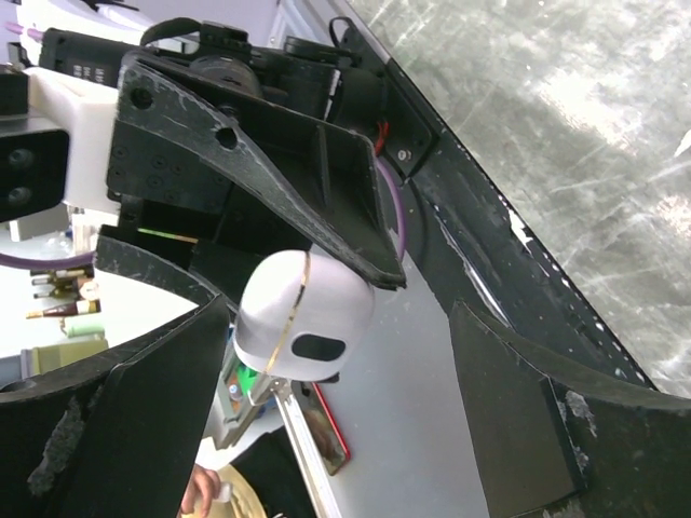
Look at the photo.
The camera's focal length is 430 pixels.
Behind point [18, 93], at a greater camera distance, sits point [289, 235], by 5.3 cm.
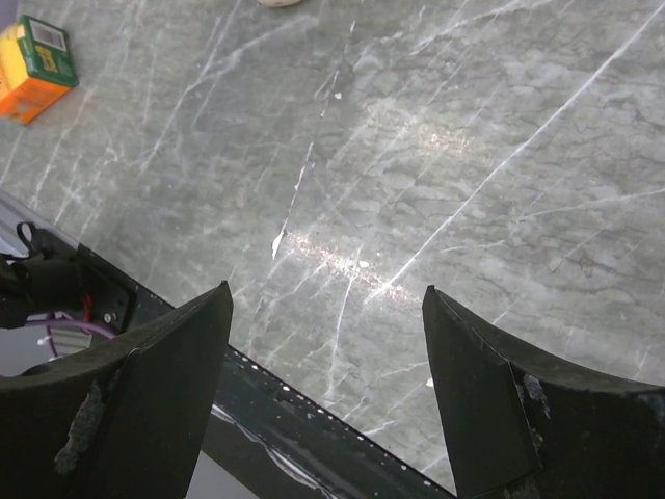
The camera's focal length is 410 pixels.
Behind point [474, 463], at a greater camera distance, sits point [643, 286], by 16.4 cm.
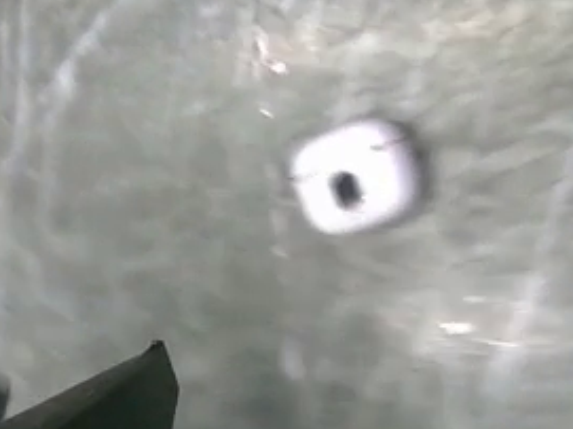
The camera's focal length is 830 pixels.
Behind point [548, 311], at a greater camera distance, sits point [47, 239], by 12.7 cm.
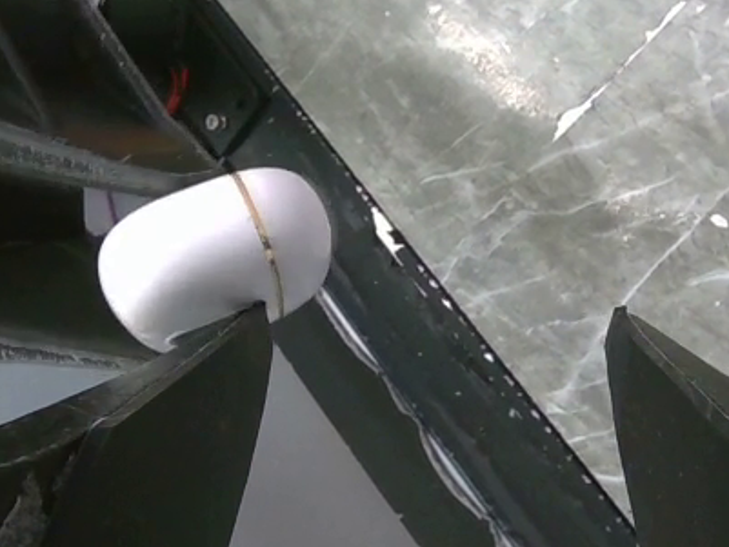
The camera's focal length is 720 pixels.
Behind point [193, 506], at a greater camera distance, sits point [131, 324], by 2.6 cm.
